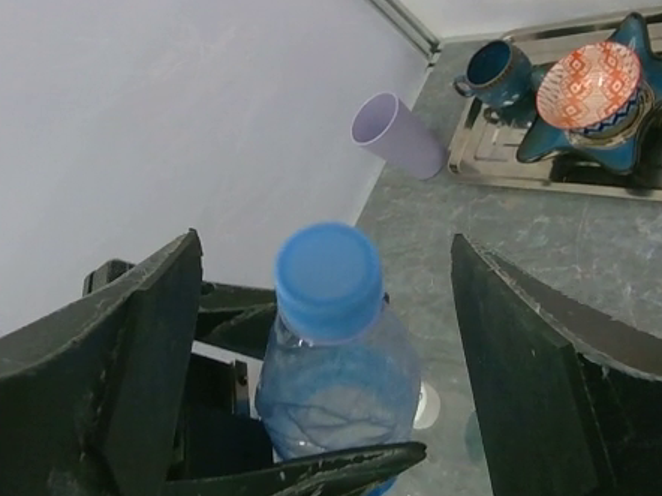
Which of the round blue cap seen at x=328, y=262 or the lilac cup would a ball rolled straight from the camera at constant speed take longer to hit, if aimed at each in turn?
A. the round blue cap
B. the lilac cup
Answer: B
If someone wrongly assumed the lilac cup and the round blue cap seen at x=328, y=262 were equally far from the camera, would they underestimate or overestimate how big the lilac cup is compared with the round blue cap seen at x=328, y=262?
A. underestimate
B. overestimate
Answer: A
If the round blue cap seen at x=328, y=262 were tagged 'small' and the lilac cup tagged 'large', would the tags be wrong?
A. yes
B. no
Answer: B
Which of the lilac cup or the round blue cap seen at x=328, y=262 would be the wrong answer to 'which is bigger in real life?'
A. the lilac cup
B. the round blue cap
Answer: B
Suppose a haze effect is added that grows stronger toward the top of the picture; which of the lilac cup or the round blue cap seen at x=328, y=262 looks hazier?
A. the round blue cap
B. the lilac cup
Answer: B
